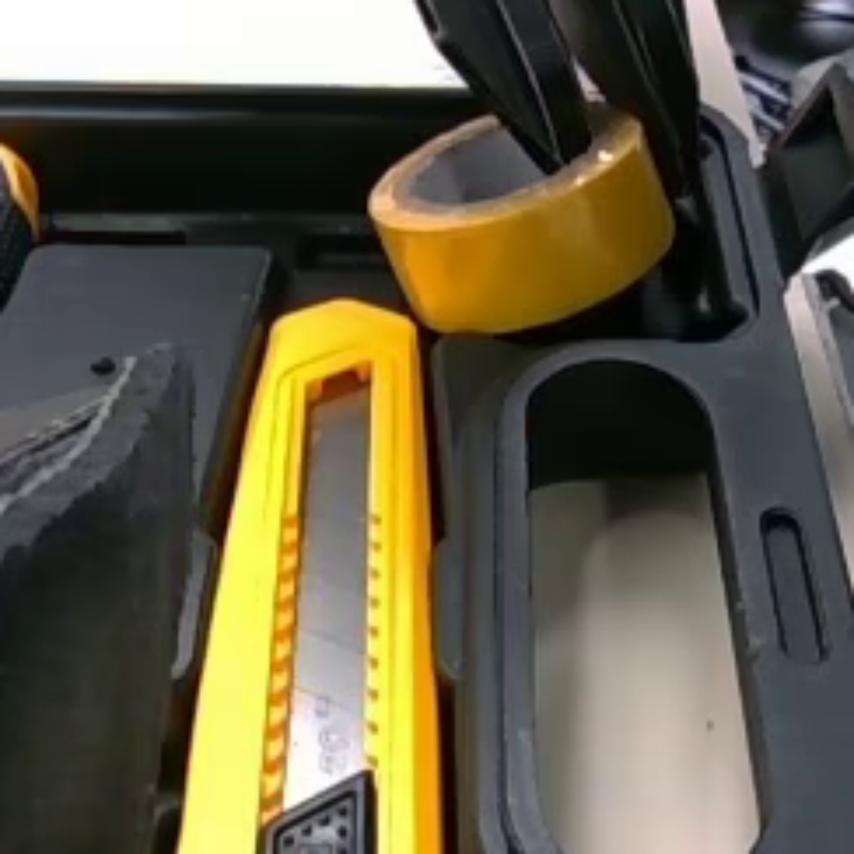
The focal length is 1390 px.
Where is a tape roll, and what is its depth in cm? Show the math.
Position in the image: (502, 246)
Edge pixels: (393, 267), (652, 169)
Size in pixels = sqrt((652 - 393)^2 + (267 - 169)^2) = 277 px
True size: about 4.2 cm
Depth = focal length * true size / size in pixels = 1390 * 4.2 / 277 = 21.1 cm
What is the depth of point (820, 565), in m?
0.18
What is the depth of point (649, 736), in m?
0.20
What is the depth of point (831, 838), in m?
0.15
